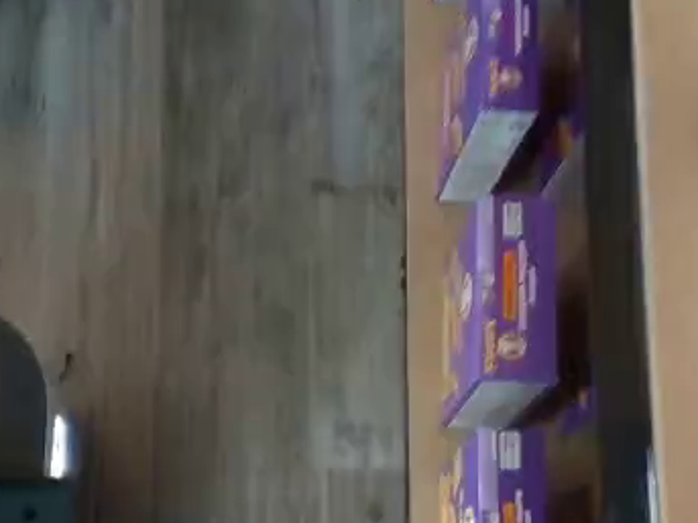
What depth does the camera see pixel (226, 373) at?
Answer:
108.4 centimetres
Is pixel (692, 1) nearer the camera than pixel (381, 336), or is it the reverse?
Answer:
pixel (692, 1)
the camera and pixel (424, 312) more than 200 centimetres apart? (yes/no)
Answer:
no
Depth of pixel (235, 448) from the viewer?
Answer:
106.4 centimetres
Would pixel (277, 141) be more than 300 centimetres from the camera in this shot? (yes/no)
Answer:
no
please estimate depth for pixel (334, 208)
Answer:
114.0 centimetres
